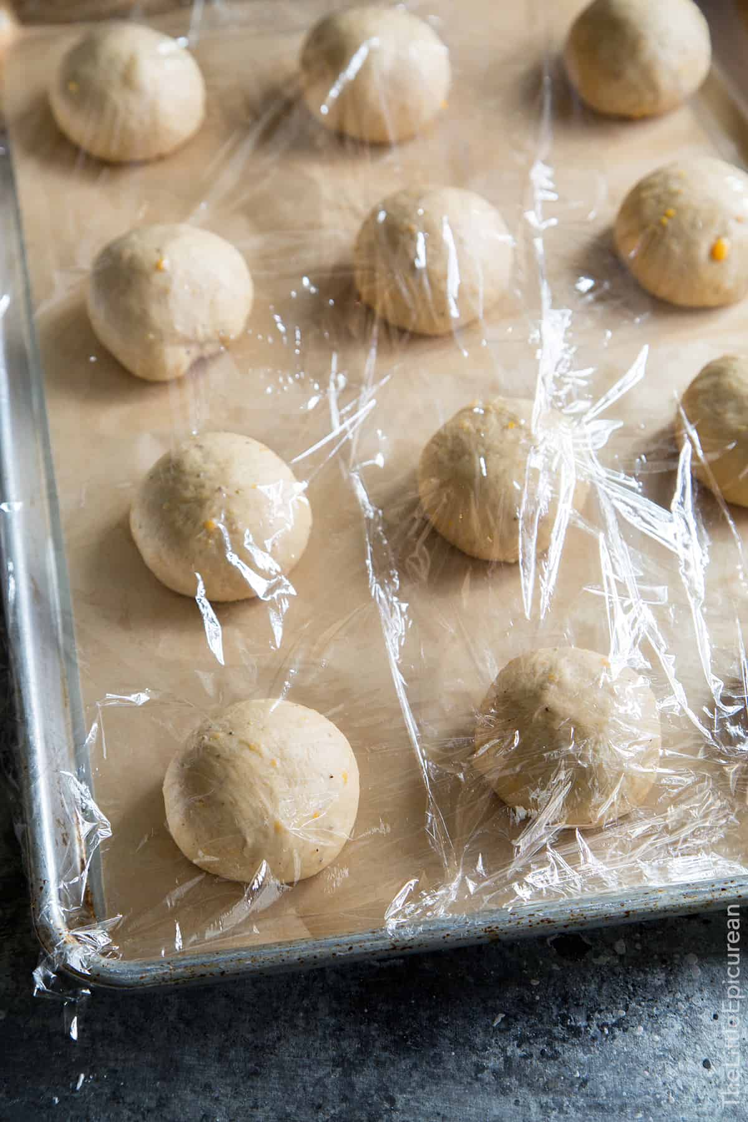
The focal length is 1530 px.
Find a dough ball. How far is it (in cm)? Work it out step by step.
Position in the image: (262, 792)
Edges: (166, 817), (357, 768)
Size in pixels = √((357 − 166)² + (817 − 768)²) = 197 px
Real size ≈ 6.4 cm
Distance from the camera = focal length × real size ÷ size in pixels = 1530 × 6.4 ÷ 197 = 49.7 cm
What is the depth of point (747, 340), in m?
0.61
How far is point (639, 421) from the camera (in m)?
0.58
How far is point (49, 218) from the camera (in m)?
0.65
